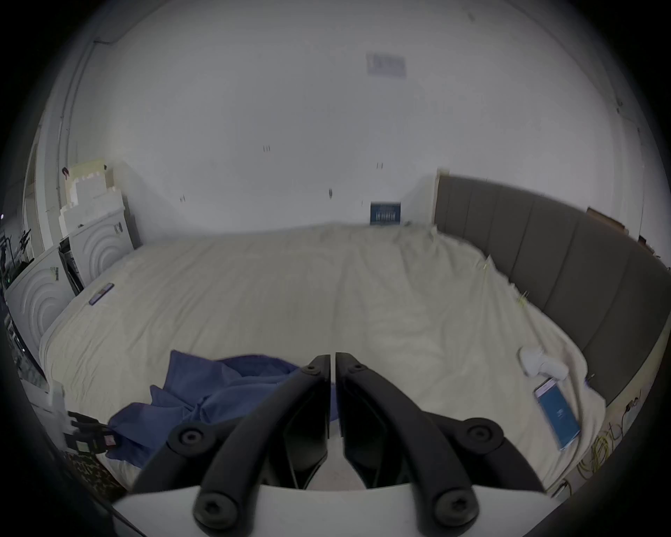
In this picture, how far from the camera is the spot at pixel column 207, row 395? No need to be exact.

around 244 mm

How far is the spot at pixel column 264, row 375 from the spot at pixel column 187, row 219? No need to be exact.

around 1287 mm

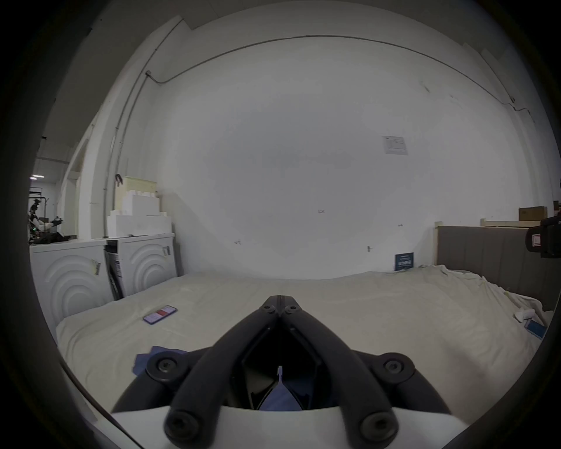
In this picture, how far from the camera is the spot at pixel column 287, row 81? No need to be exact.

around 1161 mm

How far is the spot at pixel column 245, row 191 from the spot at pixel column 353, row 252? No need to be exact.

around 928 mm

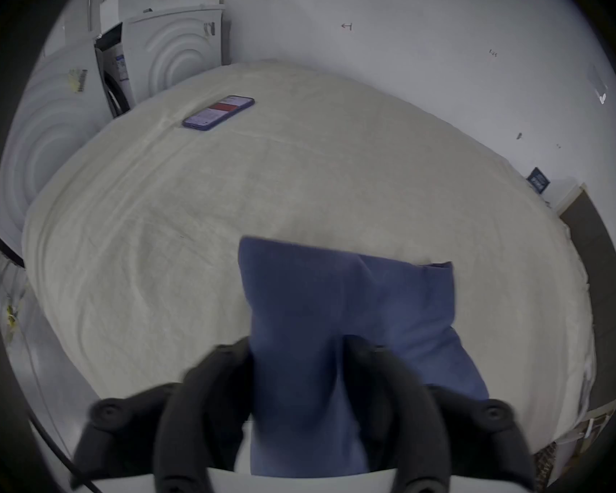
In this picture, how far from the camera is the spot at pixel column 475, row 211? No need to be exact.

around 328 mm

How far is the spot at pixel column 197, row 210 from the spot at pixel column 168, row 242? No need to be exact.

around 55 mm

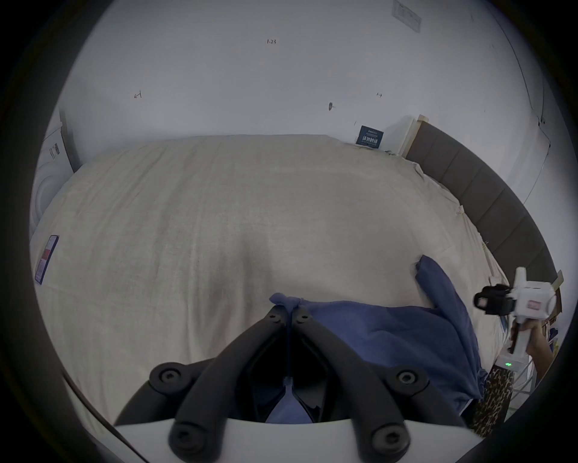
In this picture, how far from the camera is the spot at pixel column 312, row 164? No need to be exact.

around 531 mm

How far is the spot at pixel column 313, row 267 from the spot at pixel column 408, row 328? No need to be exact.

around 197 mm

